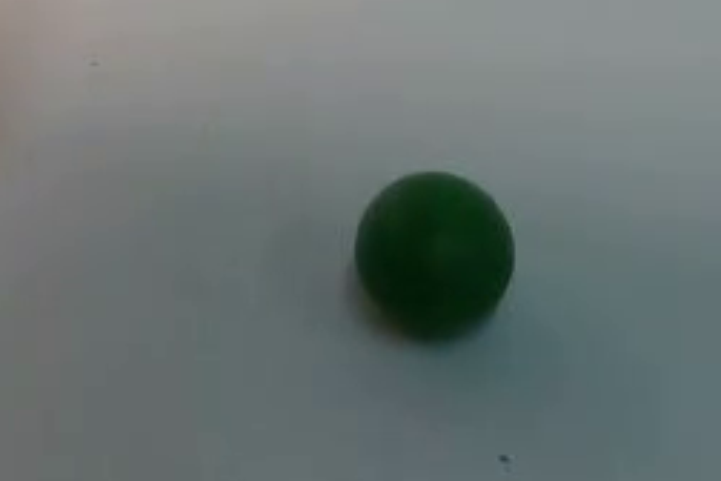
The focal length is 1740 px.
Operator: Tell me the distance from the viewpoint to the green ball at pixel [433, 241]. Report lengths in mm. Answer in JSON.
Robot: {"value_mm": 473}
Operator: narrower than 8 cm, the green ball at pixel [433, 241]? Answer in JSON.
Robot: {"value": true}
